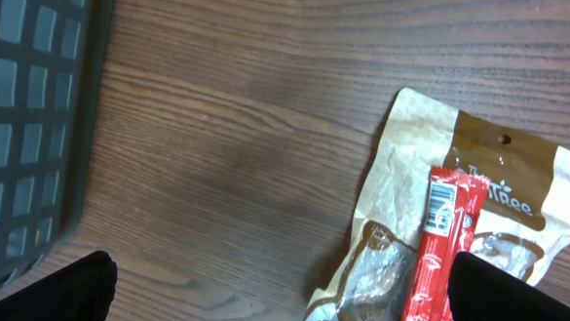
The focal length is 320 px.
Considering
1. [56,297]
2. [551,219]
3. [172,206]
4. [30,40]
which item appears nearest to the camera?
[56,297]

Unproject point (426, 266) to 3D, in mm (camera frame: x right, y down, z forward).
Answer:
(93, 70, 209)

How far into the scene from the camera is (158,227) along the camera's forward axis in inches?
10.95

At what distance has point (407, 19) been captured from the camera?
9.08 inches

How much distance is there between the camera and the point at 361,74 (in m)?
0.239

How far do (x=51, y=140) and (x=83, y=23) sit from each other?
87mm

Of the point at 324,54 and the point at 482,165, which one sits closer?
the point at 482,165

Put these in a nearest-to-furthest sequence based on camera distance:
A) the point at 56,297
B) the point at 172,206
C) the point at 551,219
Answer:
the point at 56,297, the point at 551,219, the point at 172,206

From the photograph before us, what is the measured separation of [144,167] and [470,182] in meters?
0.252

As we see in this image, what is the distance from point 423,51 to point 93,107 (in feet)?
0.891

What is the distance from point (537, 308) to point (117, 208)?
0.299m

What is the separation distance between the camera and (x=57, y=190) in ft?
0.779

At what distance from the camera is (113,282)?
0.096m

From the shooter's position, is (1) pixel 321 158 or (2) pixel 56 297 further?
(1) pixel 321 158

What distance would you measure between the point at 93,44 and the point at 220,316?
0.826 ft

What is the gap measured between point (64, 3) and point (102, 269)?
0.647 feet

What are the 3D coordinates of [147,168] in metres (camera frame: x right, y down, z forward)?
(-0.120, 0.007, 0.274)

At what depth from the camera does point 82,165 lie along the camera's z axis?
0.272 m

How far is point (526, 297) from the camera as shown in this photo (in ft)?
0.211

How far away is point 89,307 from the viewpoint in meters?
0.084

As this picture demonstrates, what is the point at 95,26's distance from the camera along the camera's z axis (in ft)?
0.811

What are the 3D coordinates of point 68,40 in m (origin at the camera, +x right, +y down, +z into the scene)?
(-0.149, -0.082, 0.211)

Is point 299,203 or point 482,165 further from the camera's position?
point 299,203
